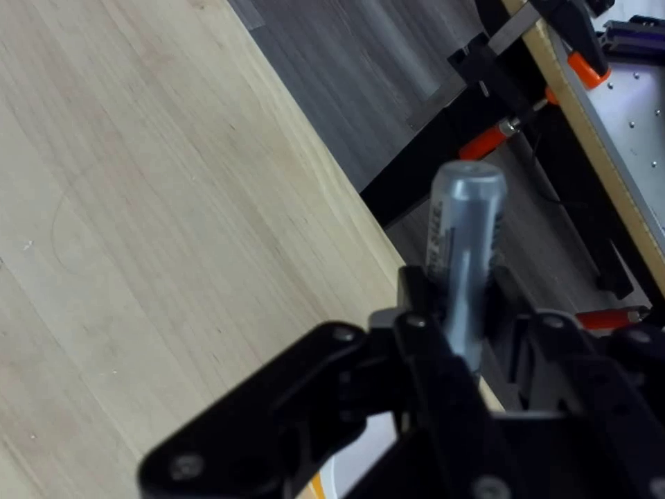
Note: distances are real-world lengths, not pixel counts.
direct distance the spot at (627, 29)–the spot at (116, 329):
0.462 m
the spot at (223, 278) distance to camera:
0.301 m
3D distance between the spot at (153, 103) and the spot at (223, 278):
0.115 m
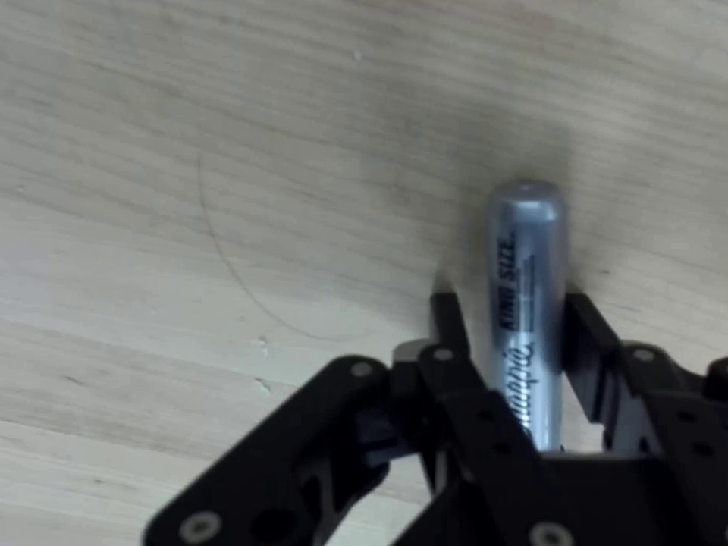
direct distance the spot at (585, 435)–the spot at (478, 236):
0.087 m
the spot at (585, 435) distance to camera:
0.189 m
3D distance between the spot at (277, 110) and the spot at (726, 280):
0.138 m
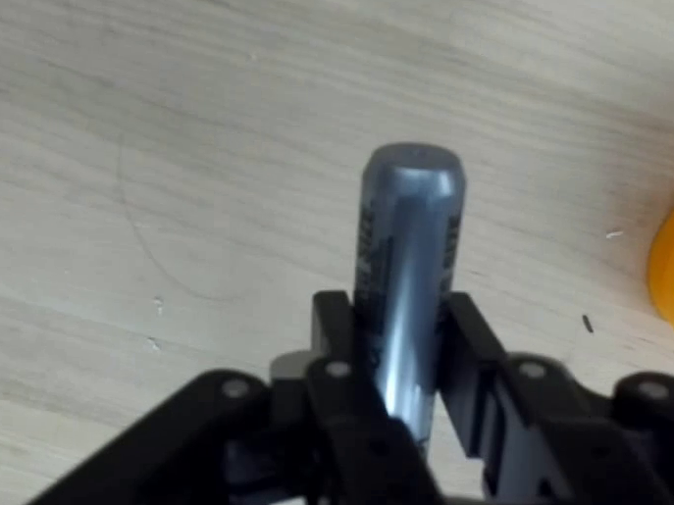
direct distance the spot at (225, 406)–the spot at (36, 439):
0.189 m
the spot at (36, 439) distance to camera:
0.267 m
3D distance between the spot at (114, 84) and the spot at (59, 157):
0.031 m
